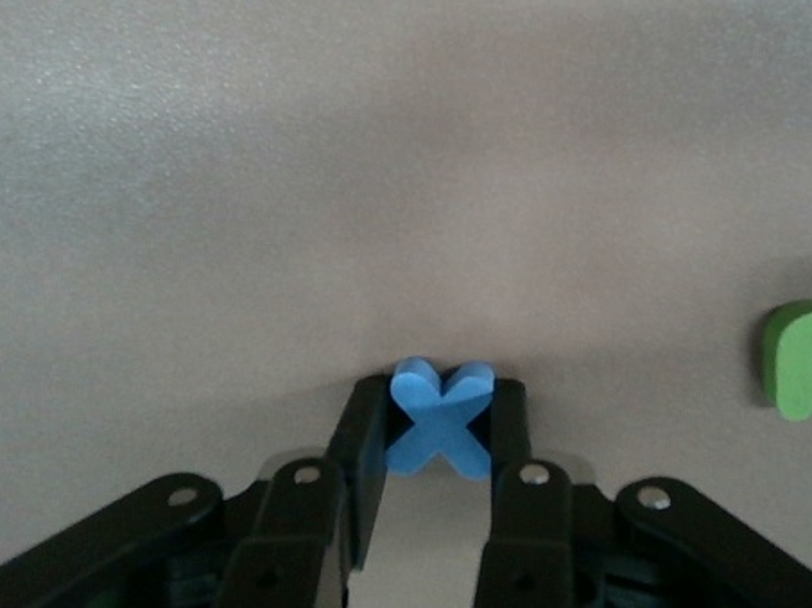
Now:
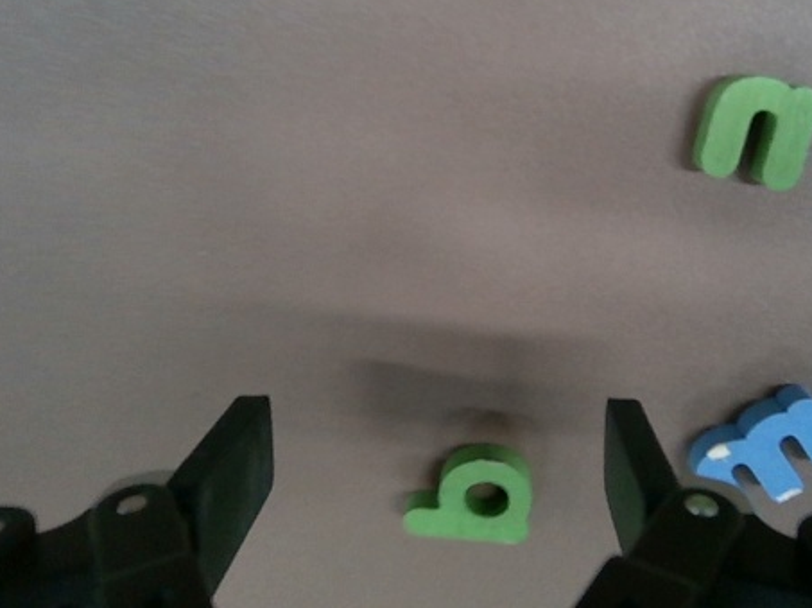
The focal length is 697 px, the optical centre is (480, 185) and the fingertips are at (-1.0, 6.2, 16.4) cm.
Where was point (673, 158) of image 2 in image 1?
[746, 396]
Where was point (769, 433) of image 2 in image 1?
out of view
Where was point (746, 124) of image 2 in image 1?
out of view
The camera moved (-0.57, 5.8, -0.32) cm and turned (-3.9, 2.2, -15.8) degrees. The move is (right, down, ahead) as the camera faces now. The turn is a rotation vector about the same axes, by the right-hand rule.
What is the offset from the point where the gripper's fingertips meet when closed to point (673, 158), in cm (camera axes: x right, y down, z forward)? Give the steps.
Match in image 1: (746, 396)
Lens distortion: small
Without the rotation = (746, 396) rotated by (3.9, -2.2, 15.8) degrees = (652, 402)
Parallax in y = 402 - 158 = 244 px
Pixels from centre = 402 - 185 = 217 px
Depth = (focal length * move down - pixels from centre * move ahead) / parallax = (697 * 5.8 - 217 * (-0.32)) / 244 = (4042.6 - (-69.44)) / 244 = 4112.04 / 244 = 16.9 cm
Right of the camera = (x - centre x) * depth / focal length = (673 - 480) * 16.9 / 697 = 4.7 cm
Down from the camera = (y - centre y) * depth / focal length = (158 - 185) * 16.9 / 697 = -0.7 cm
From the fingertips = (right, down, depth) - fingertips = (4.7, -0.7, 16.9) - (-1.0, 6.2, 16.4) = (5.7, -6.9, 0.5) cm
Between the fingers? no
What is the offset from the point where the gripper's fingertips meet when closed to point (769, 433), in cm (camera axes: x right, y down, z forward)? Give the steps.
Match in image 1: out of view, so can't triangulate
Depth ≈ 17.0 cm
Right of the camera = (x - centre x) * depth / focal length = (769 - 480) * 17.0 / 697 = 7.0 cm
Down from the camera = (y - centre y) * depth / focal length = (433 - 185) * 17.0 / 697 = 6.0 cm
From the fingertips = (right, down, depth) - fingertips = (7.0, 6.0, 17.0) - (-1.0, 6.2, 16.4) = (8.0, -0.2, 0.6) cm
Between the fingers? no
